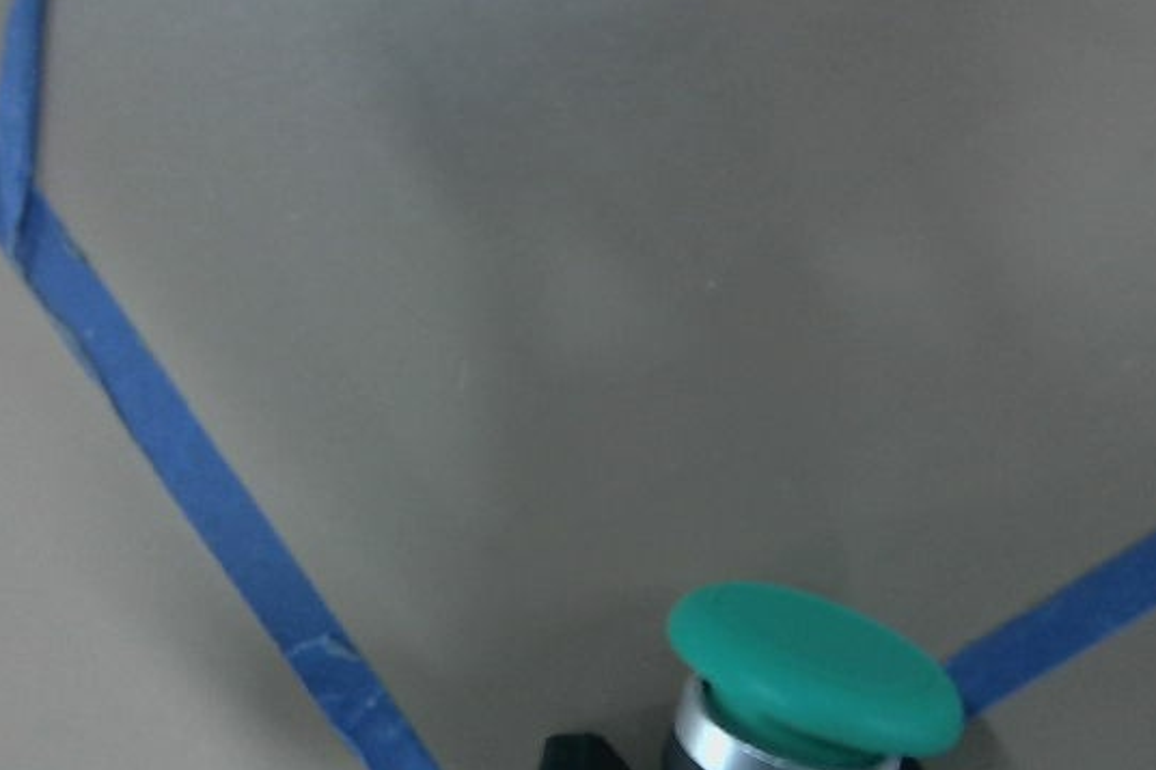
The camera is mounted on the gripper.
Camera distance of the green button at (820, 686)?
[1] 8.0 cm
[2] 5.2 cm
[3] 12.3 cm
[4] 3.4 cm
3
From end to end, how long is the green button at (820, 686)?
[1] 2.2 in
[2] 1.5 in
2
